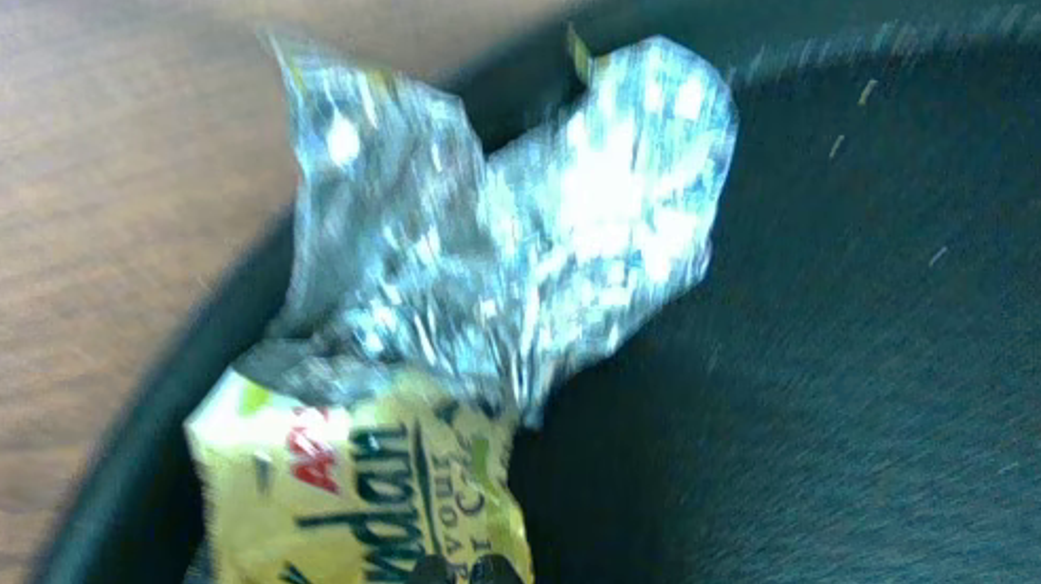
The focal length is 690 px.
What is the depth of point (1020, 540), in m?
0.11
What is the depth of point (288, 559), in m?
0.10
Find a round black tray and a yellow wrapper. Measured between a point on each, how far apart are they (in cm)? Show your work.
Round black tray: pixel (824, 483), depth ≈ 11.4 cm
Yellow wrapper: pixel (358, 487), depth ≈ 10.0 cm
Offset in the image plane ≈ 7.5 cm
Depth offset = 11.4 - 10.0 = 1.4 cm
Total distance = √(offset in the image plane² + depth offset²) = √(7.5² + 1.4²) = 7.6 cm
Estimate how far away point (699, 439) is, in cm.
11.8
